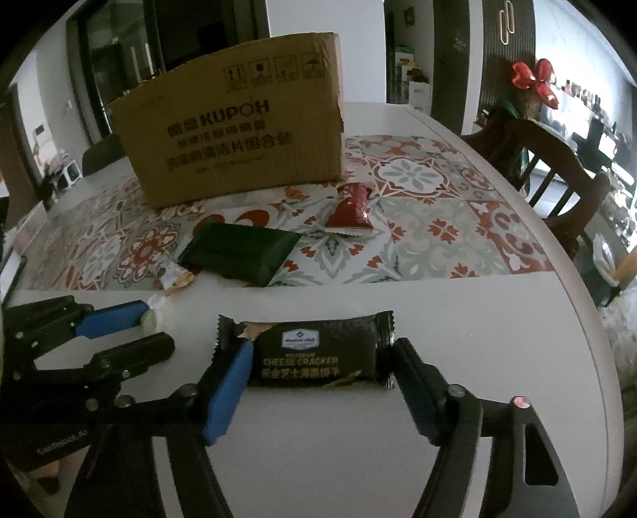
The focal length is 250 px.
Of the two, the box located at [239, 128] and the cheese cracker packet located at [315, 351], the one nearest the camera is the cheese cracker packet.
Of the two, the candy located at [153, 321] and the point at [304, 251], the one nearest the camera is the candy located at [153, 321].
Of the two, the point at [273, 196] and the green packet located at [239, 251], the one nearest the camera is the green packet located at [239, 251].
